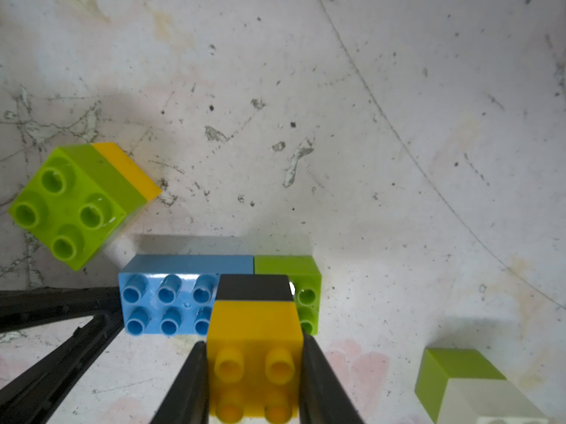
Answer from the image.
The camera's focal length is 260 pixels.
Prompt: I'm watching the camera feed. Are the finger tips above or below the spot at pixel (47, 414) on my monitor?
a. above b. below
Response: a. above

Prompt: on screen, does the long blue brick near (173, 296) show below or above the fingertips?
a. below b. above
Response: b. above

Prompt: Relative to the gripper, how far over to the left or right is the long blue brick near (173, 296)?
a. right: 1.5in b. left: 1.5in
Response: b. left: 1.5in

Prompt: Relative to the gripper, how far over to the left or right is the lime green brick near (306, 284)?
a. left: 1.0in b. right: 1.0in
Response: b. right: 1.0in

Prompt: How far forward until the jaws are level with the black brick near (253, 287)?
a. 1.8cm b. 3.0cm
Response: a. 1.8cm

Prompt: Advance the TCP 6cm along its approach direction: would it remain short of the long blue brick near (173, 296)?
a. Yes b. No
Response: b. No

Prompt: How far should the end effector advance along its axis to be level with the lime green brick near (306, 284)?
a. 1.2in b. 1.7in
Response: a. 1.2in

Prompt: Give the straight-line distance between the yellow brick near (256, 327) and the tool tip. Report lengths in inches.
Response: 0.6in

